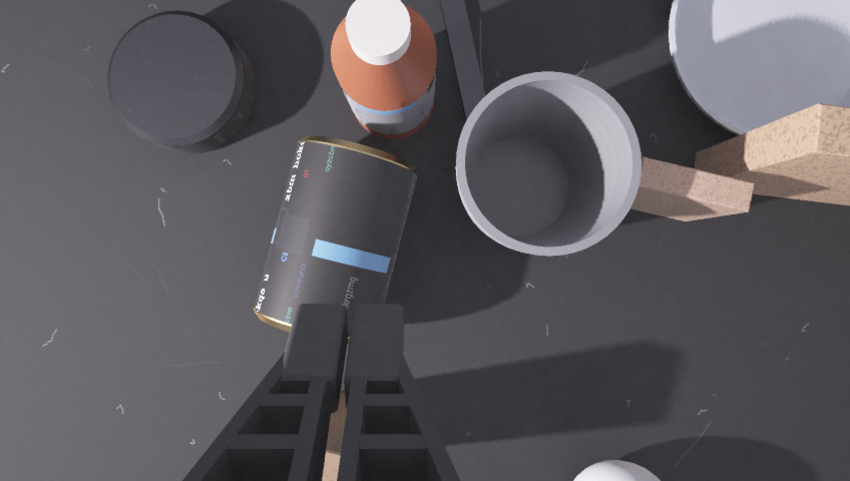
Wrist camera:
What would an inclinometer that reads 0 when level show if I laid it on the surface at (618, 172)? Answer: roughly 86 degrees
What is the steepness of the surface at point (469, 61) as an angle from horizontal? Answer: roughly 0 degrees
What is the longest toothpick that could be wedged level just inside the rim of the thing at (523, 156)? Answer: roughly 8.5 centimetres
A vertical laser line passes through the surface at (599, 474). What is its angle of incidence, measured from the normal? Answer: roughly 79 degrees
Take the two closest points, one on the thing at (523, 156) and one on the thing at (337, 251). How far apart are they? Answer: roughly 2.5 centimetres
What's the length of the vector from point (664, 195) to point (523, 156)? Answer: roughly 10.0 centimetres
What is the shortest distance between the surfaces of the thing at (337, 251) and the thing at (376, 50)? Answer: roughly 1.9 centimetres
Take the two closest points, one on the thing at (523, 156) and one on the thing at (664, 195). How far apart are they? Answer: roughly 0.5 centimetres
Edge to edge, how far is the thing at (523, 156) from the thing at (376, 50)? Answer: roughly 2.9 centimetres
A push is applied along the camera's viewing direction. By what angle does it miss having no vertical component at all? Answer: roughly 88 degrees
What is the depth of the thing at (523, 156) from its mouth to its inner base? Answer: roughly 9.6 centimetres
